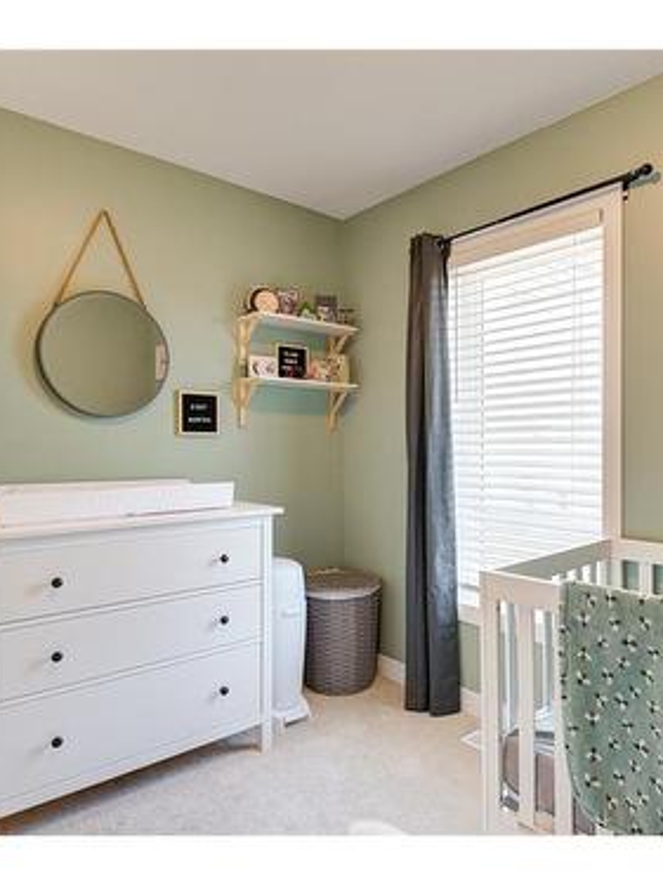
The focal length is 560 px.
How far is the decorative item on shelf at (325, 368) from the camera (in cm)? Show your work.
Endpoints: (307, 367), (350, 369)
True span: about 21.7 cm
Span in the image = sqrt((350 - 307)^2 + (369 - 367)^2) = 43 px
Distance = focal length * true span / span in the image = 560 * 21.7 / 43 = 282.6 cm
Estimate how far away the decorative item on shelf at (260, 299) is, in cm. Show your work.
Endpoints: (245, 301), (279, 301)
True span: about 15.7 cm
Span in the image = 279 - 245 = 34 px
Distance = focal length * true span / span in the image = 560 * 15.7 / 34 = 258.6 cm
